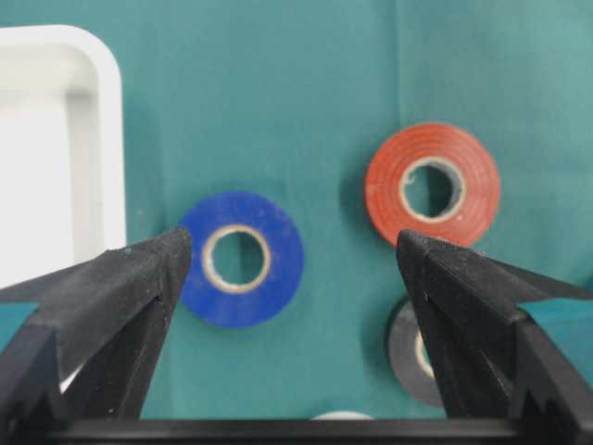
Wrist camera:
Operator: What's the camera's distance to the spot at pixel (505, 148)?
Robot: approximately 35.4 cm
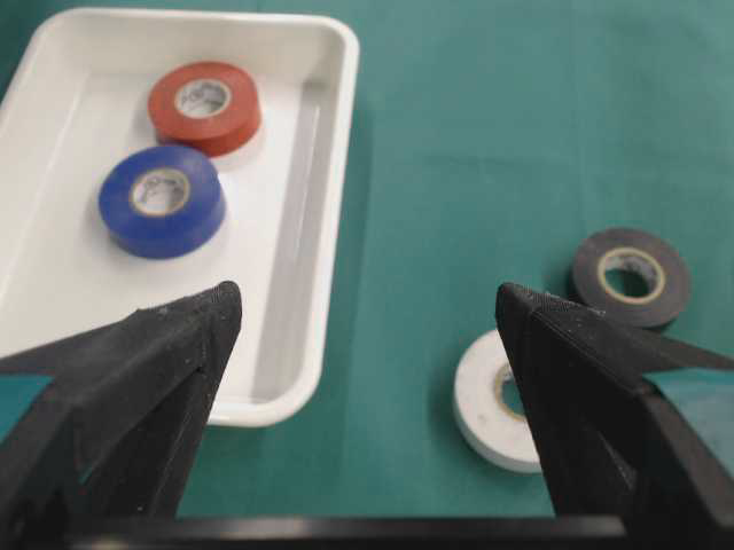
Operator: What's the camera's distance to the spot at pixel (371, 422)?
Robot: approximately 39.8 cm
